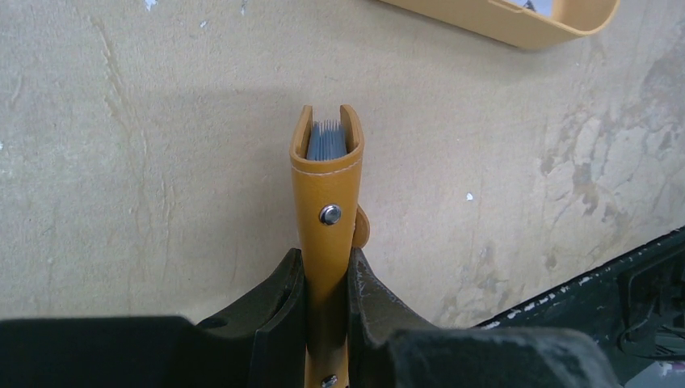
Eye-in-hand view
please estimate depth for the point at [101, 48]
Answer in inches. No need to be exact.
Approx. 6 in.
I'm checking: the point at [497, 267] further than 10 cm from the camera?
Yes.
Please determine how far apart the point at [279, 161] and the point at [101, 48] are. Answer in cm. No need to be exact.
Approx. 9 cm.
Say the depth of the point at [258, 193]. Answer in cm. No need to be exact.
Approx. 18 cm.
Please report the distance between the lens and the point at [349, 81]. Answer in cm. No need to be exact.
Approx. 19 cm.
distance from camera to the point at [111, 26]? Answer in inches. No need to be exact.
Approx. 6 in.
